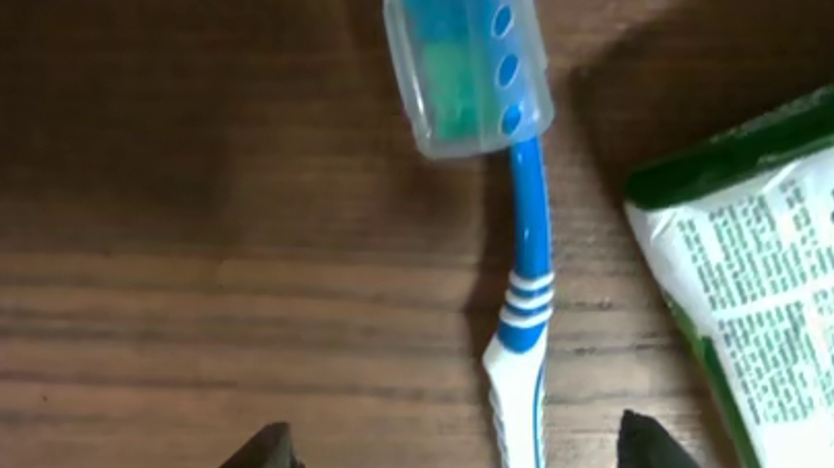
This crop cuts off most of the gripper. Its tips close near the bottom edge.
The distance from the fingertips to the toothbrush seen at <533, 238> is 0.045 meters.
